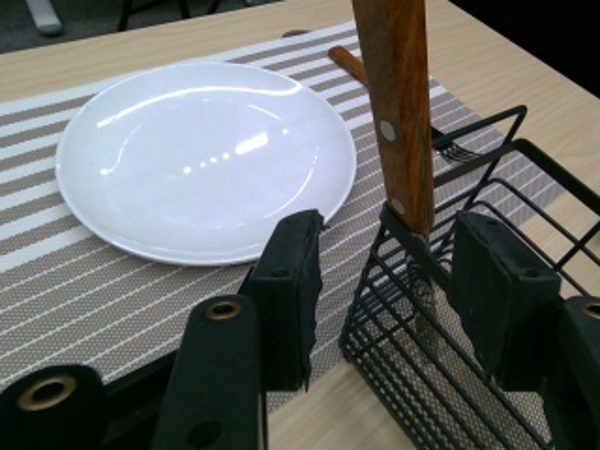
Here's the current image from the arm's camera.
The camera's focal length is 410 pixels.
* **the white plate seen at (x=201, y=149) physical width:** 19.6 cm
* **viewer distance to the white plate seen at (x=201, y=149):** 30.3 cm
